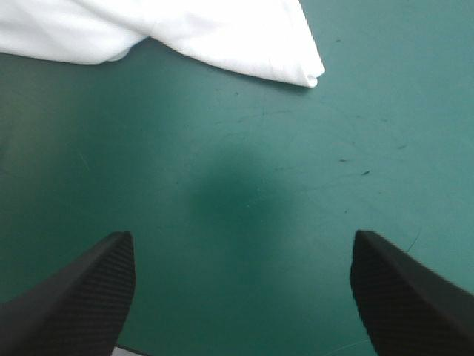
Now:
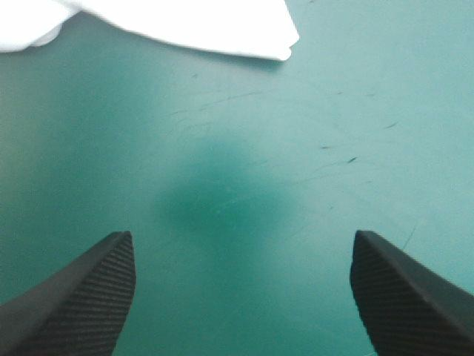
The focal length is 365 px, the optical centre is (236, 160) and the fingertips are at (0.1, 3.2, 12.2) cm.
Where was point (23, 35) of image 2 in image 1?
[102, 53]
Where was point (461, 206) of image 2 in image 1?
[462, 218]
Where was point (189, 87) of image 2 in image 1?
[230, 103]
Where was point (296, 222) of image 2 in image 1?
[313, 222]
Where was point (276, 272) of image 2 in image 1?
[291, 263]
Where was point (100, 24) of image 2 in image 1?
[162, 48]
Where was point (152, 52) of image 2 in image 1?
[202, 72]
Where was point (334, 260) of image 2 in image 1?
[345, 257]
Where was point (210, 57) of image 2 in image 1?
[250, 80]
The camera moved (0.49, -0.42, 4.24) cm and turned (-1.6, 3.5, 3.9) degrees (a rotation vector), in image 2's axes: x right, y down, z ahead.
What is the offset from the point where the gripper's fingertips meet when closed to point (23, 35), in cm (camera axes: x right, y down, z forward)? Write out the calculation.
Same point in image 1: (102, 53)
Lens distortion: small
Corrected for the turn = (102, 53) rotated by (1.6, -3.5, -3.9) degrees = (67, 49)
Disparity in x = 67 - 23 = 44 px
Pixels from centre = 67 - 236 = -169 px
Depth = (focal length * move right - pixels from centre * move ahead) / disparity = (365 * 0.49 - (-169) * 4.24) / 44 = (178.85 - (-716.56)) / 44 = 895.41 / 44 = 20.4 cm
Right of the camera = (x - centre x) * depth / focal length = (23 - 236) * 20.4 / 365 = -11.9 cm
Down from the camera = (y - centre y) * depth / focal length = (35 - 160) * 20.4 / 365 = -7.0 cm
Offset = (right, down, depth) - fingertips = (-11.9, -7.0, 20.4) - (0.1, 3.2, 12.2) = (-12.0, -10.2, 8.2) cm
Between the fingers? no
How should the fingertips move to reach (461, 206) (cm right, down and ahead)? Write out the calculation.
Same point in image 1: (462, 218)
Lens distortion: small
Corrected for the turn = (462, 218) rotated by (1.6, -3.5, -3.9) degrees = (434, 192)
Disparity in x = 434 - 461 = -27 px
Pixels from centre = 434 - 236 = 198 px
Depth = (focal length * move right - pixels from centre * move ahead) / disparity = (365 * 0.49 - 198 * 4.24) / (-27) = (178.85 - 839.52) / (-27) = -660.67 / (-27) = 24.5 cm
Right of the camera = (x - centre x) * depth / focal length = (461 - 236) * 24.5 / 365 = 15.1 cm
Down from the camera = (y - centre y) * depth / focal length = (206 - 160) * 24.5 / 365 = 3.1 cm
Offset = (right, down, depth) - fingertips = (15.1, 3.1, 24.5) - (0.1, 3.2, 12.2) = (15.0, -0.1, 12.3) cm
Between the fingers? no
